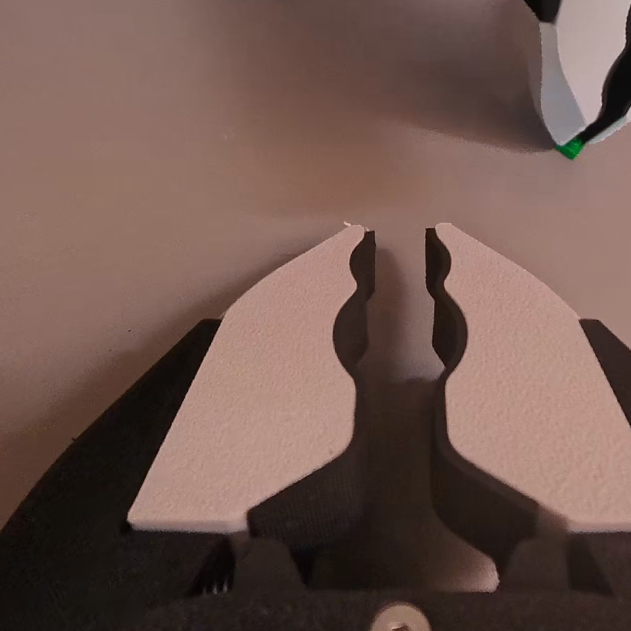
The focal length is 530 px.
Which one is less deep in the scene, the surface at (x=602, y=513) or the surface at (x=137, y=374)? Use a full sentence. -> Weighing the surface at (x=602, y=513) against the surface at (x=137, y=374) for camera distance, the nearer is the surface at (x=602, y=513).
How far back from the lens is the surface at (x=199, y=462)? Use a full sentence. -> The depth at the surface at (x=199, y=462) is 3in.
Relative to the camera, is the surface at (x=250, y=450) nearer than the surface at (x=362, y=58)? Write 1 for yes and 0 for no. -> 1
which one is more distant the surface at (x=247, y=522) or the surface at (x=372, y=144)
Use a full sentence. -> For the surface at (x=247, y=522) versus the surface at (x=372, y=144), the deeper object is the surface at (x=372, y=144).
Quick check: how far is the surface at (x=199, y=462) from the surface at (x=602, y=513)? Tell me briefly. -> Straight-line distance, the surface at (x=199, y=462) to the surface at (x=602, y=513): 2in.
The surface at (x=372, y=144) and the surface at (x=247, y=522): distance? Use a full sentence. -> A string stretched from the surface at (x=372, y=144) to the surface at (x=247, y=522) would measure 5in.
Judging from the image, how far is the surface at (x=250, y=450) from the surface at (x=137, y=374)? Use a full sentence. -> Measured in 3D, the distance from the surface at (x=250, y=450) to the surface at (x=137, y=374) is 3in.
